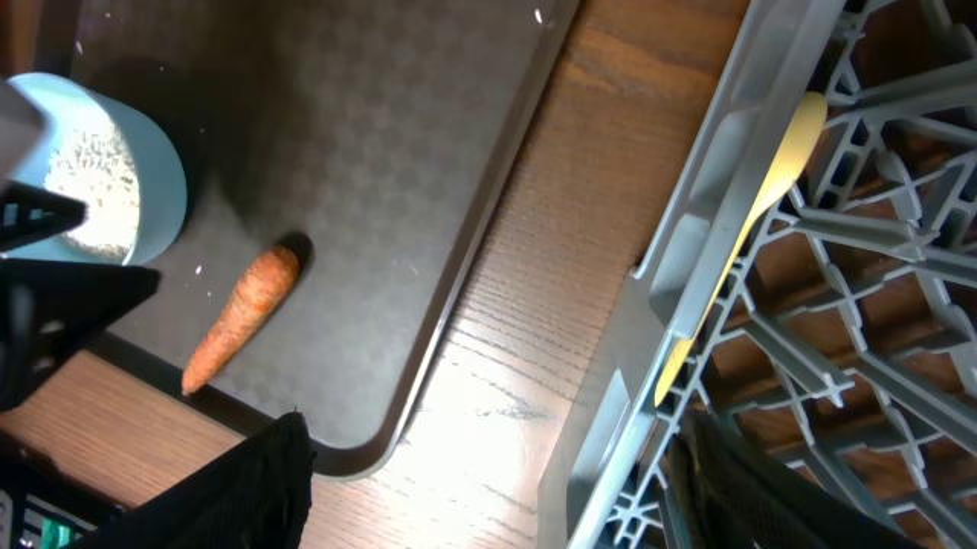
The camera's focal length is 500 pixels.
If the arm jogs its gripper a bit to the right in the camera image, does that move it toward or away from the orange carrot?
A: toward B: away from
B
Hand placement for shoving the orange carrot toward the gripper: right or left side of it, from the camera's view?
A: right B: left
B
